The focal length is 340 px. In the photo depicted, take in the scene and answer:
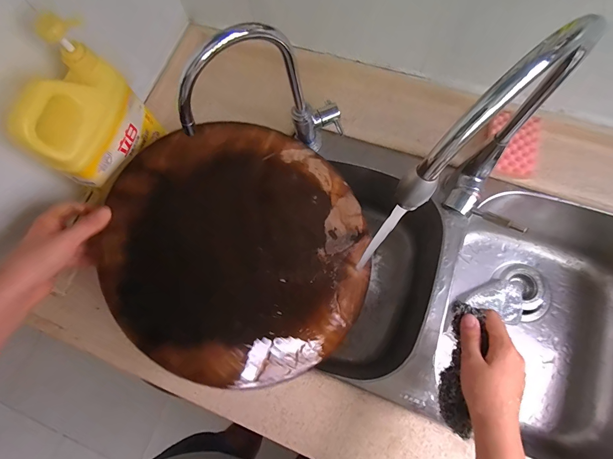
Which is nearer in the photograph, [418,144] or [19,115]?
[19,115]

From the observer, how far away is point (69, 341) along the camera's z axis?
513mm

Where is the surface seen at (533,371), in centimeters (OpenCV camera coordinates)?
(41.3, 25.8, 61.4)

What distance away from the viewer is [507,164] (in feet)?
1.676

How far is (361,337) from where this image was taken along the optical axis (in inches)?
25.34

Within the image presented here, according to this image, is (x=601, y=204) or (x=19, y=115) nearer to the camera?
(x=19, y=115)

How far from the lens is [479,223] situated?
2.284ft

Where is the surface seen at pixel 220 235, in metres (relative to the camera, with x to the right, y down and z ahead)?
(-0.118, 0.009, 0.467)

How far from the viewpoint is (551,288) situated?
652mm

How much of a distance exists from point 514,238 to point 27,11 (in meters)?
0.842

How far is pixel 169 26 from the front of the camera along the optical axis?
55.4 cm

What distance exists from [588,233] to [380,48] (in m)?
0.575

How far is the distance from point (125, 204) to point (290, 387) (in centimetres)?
32.6

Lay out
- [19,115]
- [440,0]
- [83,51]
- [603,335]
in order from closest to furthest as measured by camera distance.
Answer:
[19,115] < [83,51] < [440,0] < [603,335]

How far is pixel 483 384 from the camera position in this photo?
0.336 metres

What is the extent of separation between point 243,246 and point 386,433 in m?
0.316

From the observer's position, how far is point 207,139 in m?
0.478

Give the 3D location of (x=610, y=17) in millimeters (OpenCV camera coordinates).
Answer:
(398, -277, 441)

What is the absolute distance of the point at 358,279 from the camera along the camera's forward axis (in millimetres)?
513

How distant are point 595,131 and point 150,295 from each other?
0.689 meters

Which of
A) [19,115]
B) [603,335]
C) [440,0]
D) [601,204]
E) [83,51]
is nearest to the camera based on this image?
[19,115]

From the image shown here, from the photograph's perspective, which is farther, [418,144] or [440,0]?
[418,144]

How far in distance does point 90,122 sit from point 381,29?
430 millimetres
